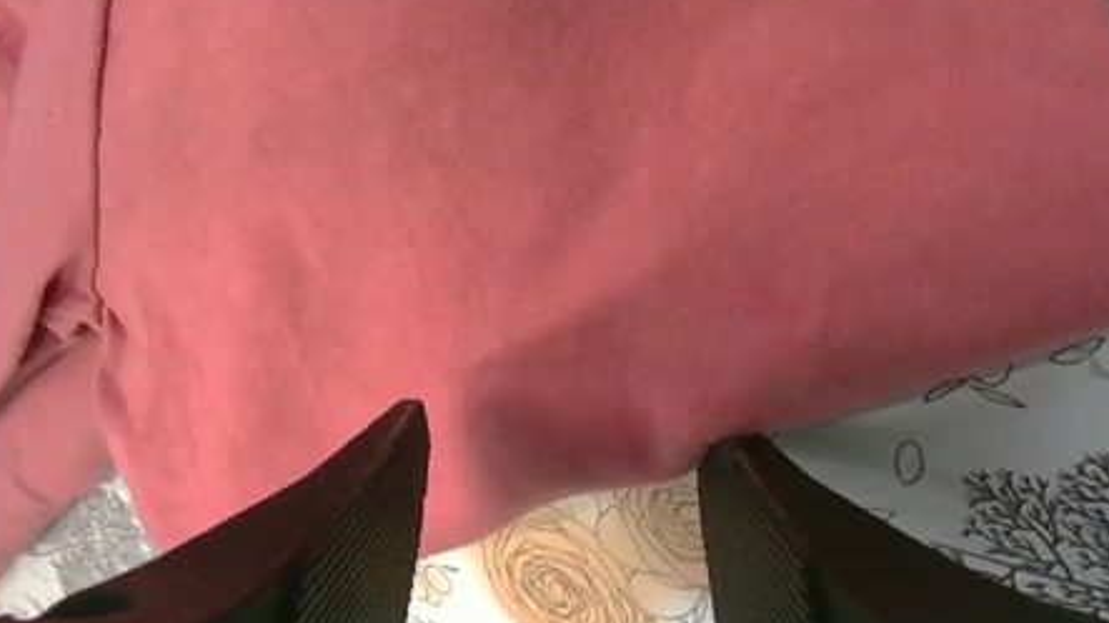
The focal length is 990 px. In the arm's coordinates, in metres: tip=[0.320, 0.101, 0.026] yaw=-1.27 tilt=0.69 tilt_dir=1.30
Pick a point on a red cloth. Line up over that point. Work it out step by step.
Red cloth: pixel (614, 73)
Where the gripper would land: (559, 425)
Error right in the image: about 0.008 m
Error up in the image: about 0.055 m
Image right, in the arm's axes = (cos(yaw), sin(yaw)) = (cos(-1.27), sin(-1.27)) = (0.296, -0.955)
Image up, in the arm's axes = (-sin(yaw), cos(yaw)) = (0.955, 0.296)
Move = error right * image right + error up * image up = 0.008 * (0.296, -0.955) + 0.055 * (0.955, 0.296) = (0.055, 0.009) m
Goal = tip + move = (0.320, 0.101) + (0.055, 0.009) = (0.375, 0.110) m
Length of the move = sqrt(0.055^2 + 0.009^2) = 0.056 m
Lined up before the move (within 0.02 m)? 0.056 >= 0.02, so no
